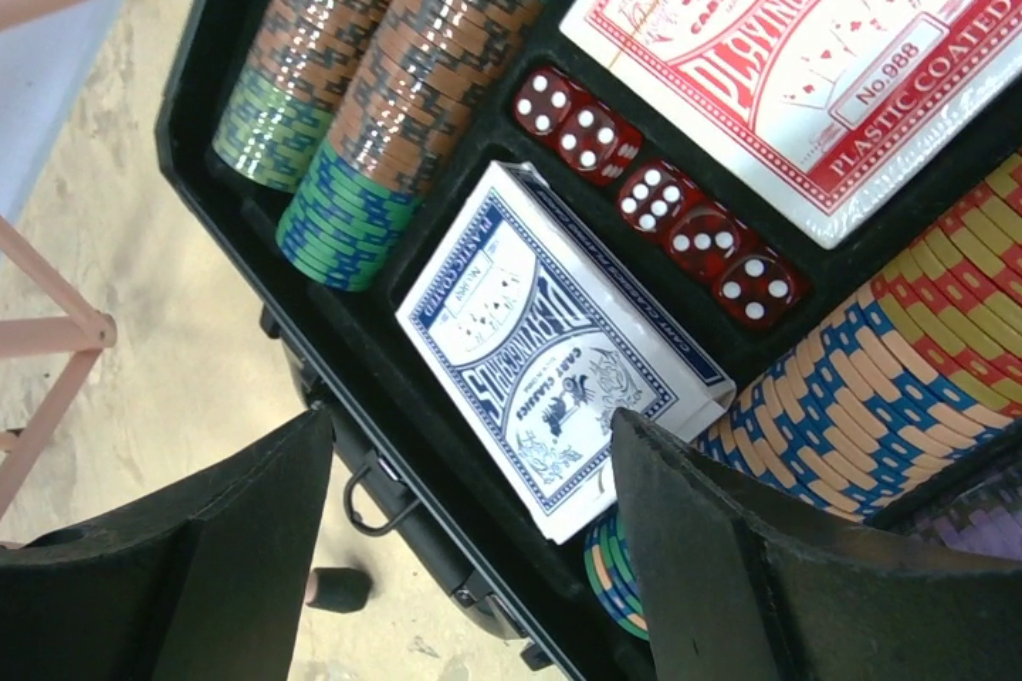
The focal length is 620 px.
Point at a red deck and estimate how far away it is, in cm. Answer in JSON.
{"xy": [841, 85], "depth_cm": 13.1}
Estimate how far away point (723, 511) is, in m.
0.086
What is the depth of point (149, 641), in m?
0.067
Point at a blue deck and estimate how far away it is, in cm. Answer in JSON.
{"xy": [561, 348], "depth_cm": 16.8}
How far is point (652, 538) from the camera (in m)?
0.115
